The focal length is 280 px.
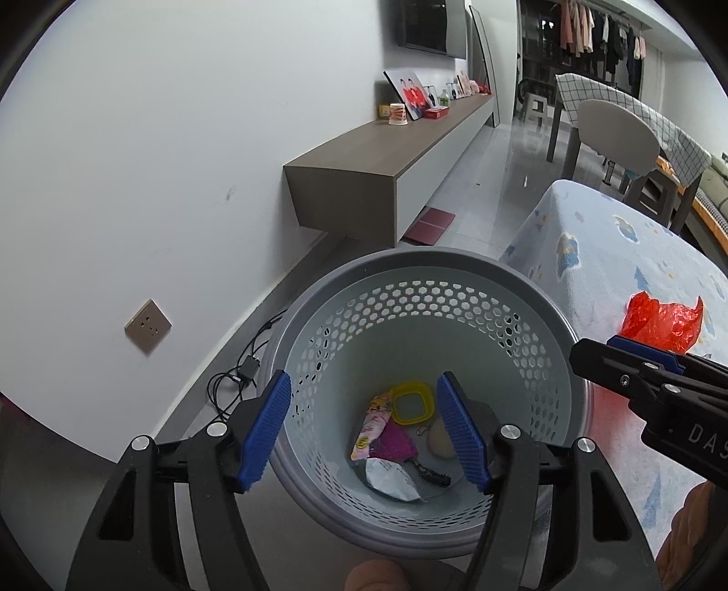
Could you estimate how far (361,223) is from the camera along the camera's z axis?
27.15 inches

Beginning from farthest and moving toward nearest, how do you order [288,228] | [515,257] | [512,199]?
1. [512,199]
2. [288,228]
3. [515,257]

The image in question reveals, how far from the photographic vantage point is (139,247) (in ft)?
1.28

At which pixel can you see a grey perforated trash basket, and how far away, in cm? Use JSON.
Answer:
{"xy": [423, 268], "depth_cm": 27.8}

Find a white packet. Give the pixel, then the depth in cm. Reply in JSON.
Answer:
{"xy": [392, 480], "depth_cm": 30.6}

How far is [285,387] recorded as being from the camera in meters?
0.11

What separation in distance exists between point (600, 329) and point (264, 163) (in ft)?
2.39

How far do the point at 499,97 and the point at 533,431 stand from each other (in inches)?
138.57

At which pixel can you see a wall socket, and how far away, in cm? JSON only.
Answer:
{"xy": [148, 326], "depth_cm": 44.5}

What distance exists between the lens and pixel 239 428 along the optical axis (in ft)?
0.25

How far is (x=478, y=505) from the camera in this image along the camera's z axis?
7.09 inches

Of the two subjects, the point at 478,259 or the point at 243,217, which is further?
the point at 243,217

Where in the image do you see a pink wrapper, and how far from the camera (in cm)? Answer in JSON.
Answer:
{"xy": [376, 425], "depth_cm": 34.8}

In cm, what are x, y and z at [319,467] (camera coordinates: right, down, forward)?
(-3.7, 13.4, 20.0)

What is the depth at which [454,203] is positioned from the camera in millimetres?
1178

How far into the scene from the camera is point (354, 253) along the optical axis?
989 mm

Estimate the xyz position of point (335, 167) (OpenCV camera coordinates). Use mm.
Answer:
(-71, -329, 610)

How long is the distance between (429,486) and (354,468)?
115 mm

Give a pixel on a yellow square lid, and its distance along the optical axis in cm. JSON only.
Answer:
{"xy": [411, 401], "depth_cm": 42.2}

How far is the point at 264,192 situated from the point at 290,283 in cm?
30.4

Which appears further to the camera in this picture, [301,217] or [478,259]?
[301,217]

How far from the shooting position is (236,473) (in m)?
0.06
